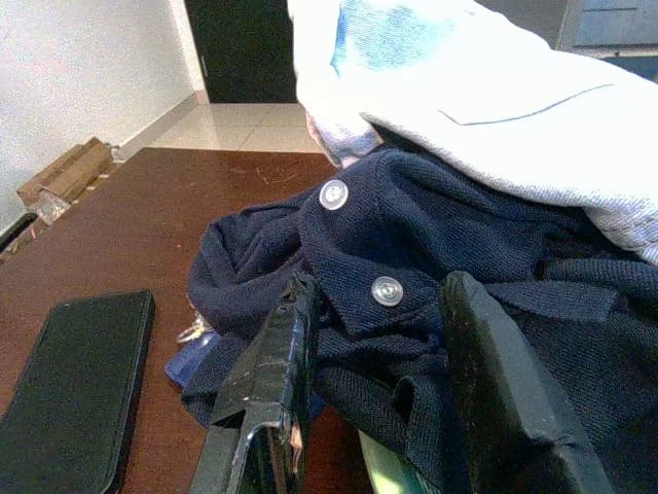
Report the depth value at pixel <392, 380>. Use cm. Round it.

That's 11cm.

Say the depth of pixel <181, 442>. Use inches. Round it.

It's 9in away.

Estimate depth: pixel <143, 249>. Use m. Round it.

Estimated at 0.38m.

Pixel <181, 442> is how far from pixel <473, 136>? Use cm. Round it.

22cm or so.

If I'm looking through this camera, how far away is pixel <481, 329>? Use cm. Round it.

Pixel <481, 329> sits about 8cm away.

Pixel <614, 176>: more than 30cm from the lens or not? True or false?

false

